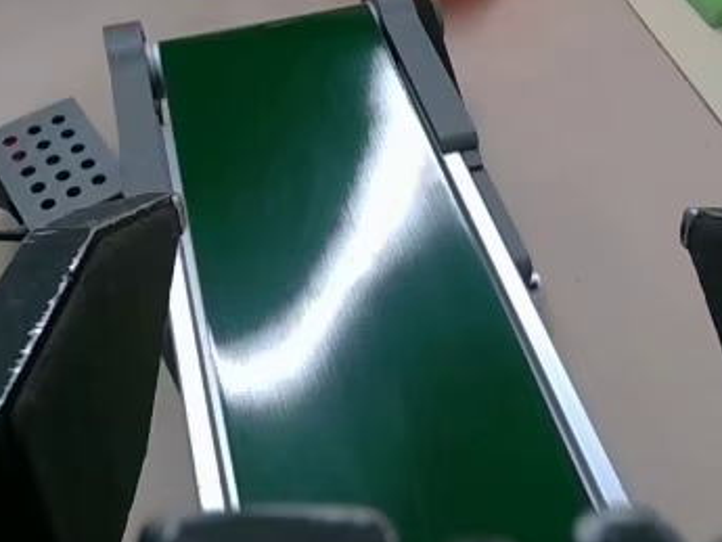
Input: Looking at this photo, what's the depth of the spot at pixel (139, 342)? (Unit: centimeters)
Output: Estimated at 8.6 cm.
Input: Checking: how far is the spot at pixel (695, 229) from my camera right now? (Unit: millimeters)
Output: The spot at pixel (695, 229) sits about 100 mm away.
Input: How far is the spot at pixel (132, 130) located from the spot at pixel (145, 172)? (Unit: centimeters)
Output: Somewhere around 1.9 cm.
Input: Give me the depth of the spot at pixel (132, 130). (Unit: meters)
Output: The camera is 0.261 m from the spot at pixel (132, 130).
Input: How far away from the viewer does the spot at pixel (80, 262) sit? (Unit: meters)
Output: It's roughly 0.072 m from the lens.
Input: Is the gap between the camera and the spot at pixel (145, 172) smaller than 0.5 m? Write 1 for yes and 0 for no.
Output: 1
